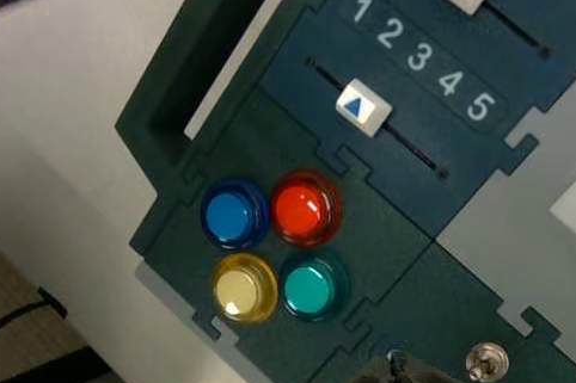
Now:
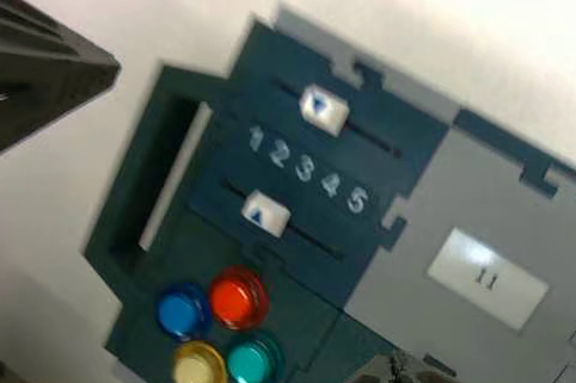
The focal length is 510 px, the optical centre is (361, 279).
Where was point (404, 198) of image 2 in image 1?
[541, 111]
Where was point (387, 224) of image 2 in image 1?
[513, 142]
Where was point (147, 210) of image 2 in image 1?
[201, 85]
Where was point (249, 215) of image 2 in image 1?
[345, 105]
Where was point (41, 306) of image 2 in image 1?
[47, 189]
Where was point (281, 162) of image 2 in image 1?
[388, 41]
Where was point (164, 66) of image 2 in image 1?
out of view
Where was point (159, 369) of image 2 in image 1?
[194, 279]
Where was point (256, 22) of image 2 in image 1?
out of view
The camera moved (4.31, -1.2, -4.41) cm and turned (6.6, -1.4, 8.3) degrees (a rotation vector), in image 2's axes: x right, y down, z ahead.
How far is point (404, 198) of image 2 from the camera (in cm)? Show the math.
Match in image 1: (541, 111)
Lens distortion: small
Without the rotation = (541, 111) rotated by (-6.6, 1.4, -8.3) degrees = (527, 149)
Disparity in x = 527 - 404 = 123 px
Pixels from centre = 527 - 361 = 166 px
Depth = (focal length * move right - pixels from centre * move ahead) / disparity = (510 * 4.31 - 166 * (-4.41)) / 123 = (2198.1 - (-732.06)) / 123 = 2930.16 / 123 = 23.8 cm
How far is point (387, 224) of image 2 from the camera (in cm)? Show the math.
Match in image 1: (513, 142)
Lens distortion: small
Without the rotation = (513, 142) rotated by (-6.6, 1.4, -8.3) degrees = (506, 182)
Disparity in x = 506 - 387 = 119 px
Pixels from centre = 506 - 361 = 145 px
Depth = (focal length * move right - pixels from centre * move ahead) / disparity = (510 * 4.31 - 145 * (-4.41)) / 119 = (2198.1 - (-639.45)) / 119 = 2837.55 / 119 = 23.8 cm
